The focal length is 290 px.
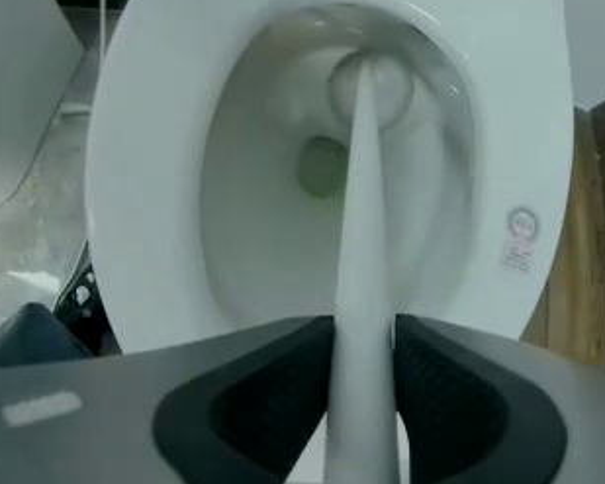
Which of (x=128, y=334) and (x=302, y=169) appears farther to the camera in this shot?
(x=302, y=169)

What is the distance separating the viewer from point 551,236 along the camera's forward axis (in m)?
0.17

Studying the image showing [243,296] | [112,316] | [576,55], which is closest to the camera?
[112,316]

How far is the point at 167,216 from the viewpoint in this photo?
0.547 feet

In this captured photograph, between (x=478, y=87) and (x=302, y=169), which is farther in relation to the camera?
(x=302, y=169)

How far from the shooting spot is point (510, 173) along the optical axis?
0.18 metres

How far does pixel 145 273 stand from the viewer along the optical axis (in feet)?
0.53

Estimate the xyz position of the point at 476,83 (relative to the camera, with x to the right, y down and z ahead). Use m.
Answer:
(0.140, -0.126, 0.188)

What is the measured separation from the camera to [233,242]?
0.32 meters

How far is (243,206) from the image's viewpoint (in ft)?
1.13

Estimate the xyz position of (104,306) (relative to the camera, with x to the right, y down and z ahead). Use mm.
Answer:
(-109, 39, 158)

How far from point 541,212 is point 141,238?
0.26m

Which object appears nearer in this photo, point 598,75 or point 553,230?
point 553,230

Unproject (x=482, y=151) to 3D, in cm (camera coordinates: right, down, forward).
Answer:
(13.5, -6.4, 18.7)

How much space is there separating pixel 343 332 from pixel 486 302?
118 mm

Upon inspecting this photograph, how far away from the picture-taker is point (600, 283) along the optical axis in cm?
52.8

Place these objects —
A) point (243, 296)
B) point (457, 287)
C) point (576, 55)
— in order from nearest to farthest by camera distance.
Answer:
point (457, 287) → point (243, 296) → point (576, 55)

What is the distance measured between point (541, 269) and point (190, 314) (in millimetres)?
227

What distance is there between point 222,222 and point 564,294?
0.72 m

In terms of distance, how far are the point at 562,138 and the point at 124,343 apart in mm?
335

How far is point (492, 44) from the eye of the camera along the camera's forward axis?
17.7cm

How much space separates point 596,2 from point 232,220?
2.391 ft

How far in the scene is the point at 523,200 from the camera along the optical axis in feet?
0.57
